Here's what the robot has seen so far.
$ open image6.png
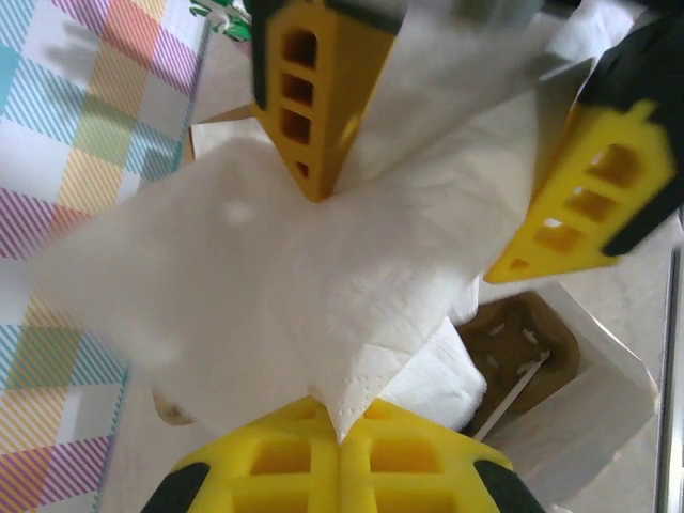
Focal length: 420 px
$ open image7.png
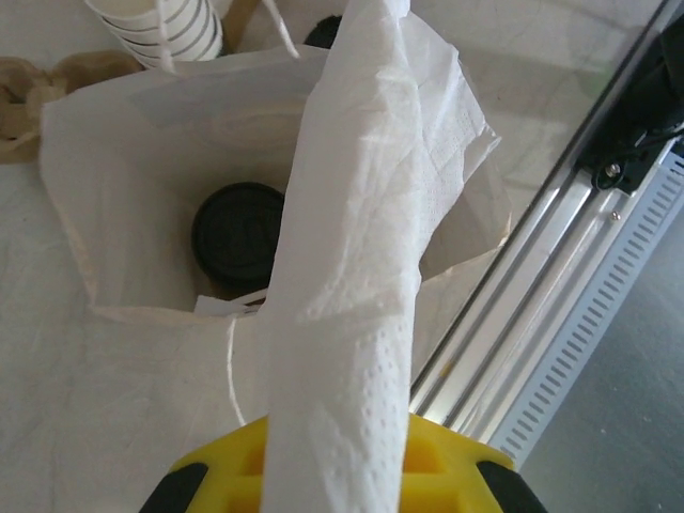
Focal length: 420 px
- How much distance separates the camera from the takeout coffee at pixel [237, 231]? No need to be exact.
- From where the picture was taken, the takeout coffee at pixel [237, 231] is about 325 millimeters away.
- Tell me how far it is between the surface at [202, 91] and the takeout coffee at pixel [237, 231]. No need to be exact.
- The actual distance between the surface at [202, 91] and the takeout coffee at pixel [237, 231] is close to 116 millimeters.
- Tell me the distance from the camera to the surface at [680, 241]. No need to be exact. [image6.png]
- In camera coordinates, the surface at [680, 241] has a depth of 407 millimeters.
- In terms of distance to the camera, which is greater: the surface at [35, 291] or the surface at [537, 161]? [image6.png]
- Given the surface at [35, 291] and the surface at [537, 161], the farther one from the lens is the surface at [35, 291].
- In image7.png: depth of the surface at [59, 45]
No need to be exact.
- Looking through the camera, the surface at [59, 45] is about 512 millimeters away.
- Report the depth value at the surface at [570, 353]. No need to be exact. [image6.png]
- The estimated depth of the surface at [570, 353] from the camera is 391 millimeters.
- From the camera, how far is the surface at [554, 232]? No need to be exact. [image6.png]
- The estimated depth of the surface at [554, 232] from the camera is 113 millimeters.
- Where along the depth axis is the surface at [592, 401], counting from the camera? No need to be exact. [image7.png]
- Measured from the camera, the surface at [592, 401] is 437 millimeters away.
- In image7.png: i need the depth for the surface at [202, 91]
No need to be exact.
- The scene depth at the surface at [202, 91] is 236 millimeters.
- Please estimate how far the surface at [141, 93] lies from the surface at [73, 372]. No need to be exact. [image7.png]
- Measured in 3D, the distance from the surface at [141, 93] to the surface at [73, 372] is 365 millimeters.
